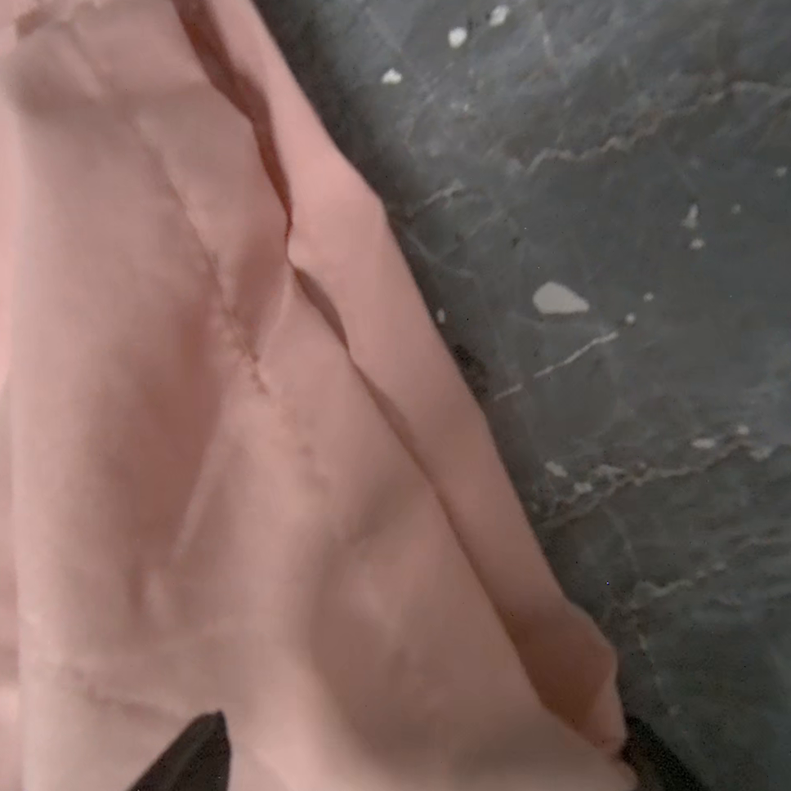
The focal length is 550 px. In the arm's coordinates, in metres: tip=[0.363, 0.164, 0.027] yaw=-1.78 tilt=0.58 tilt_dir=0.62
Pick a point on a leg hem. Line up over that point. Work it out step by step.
Leg hem: pixel (560, 703)
Where the gripper would land: (426, 734)
Error right in the picture ~ 0.021 m
Error up in the picture ~ 0.007 m
Picture right, in the arm's axes = (cos(yaw), sin(yaw)) = (cos(-1.78), sin(-1.78)) = (-0.208, -0.978)
Picture up, in the arm's axes = (-sin(yaw), cos(yaw)) = (0.978, -0.208)
Move = error right * picture right + error up * picture up = 0.021 * (-0.208, -0.978) + 0.007 * (0.978, -0.208) = (0.002, -0.022) m
New position = tip + move = (0.363, 0.164) + (0.002, -0.022) = (0.365, 0.142) m
Distance to move = sqrt(0.002**2 + (-0.022)**2) = 0.022 m
Lined up already (within 0.02 m)? 0.022 >= 0.02, so no
